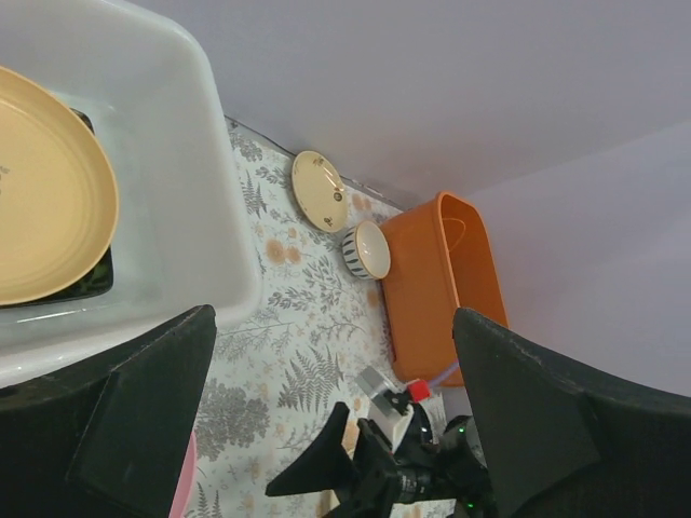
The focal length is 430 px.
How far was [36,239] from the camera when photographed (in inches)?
13.87

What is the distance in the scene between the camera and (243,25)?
1.570ft

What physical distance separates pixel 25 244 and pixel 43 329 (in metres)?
0.079

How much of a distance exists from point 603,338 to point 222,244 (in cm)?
78.5

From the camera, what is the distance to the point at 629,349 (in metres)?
0.812

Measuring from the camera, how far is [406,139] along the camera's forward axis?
0.770 meters

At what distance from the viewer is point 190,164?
446 millimetres

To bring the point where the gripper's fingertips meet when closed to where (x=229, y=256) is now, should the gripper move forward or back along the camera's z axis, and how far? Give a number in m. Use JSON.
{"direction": "forward", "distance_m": 0.281}

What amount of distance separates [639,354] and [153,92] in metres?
0.925

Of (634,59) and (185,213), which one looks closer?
(185,213)

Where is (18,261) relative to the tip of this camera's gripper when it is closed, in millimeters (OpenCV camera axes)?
(-256, -19, 189)

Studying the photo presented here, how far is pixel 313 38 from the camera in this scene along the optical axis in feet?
1.675

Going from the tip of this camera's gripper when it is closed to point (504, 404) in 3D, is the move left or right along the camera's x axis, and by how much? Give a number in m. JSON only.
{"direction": "right", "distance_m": 0.043}

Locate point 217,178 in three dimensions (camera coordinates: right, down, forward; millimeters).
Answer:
(-122, -86, 433)

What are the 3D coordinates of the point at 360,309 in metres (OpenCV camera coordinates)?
(0.043, 0.085, 0.784)

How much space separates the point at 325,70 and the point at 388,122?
17.4 cm

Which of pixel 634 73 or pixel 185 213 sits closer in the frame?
pixel 185 213

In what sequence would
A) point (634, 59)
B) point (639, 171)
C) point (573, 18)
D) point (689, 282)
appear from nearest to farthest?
1. point (573, 18)
2. point (634, 59)
3. point (689, 282)
4. point (639, 171)

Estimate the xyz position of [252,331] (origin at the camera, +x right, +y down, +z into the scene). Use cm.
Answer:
(-11.3, 9.2, 56.7)

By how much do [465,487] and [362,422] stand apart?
0.395 ft

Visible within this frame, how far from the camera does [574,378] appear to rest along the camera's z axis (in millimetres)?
83

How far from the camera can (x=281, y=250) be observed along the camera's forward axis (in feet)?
2.144

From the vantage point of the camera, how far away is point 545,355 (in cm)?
9.8

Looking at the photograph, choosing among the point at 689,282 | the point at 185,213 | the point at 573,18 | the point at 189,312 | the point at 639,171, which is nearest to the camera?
the point at 189,312

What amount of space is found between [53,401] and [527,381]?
9.0cm

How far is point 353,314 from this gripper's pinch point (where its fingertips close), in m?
0.619

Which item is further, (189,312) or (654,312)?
(654,312)
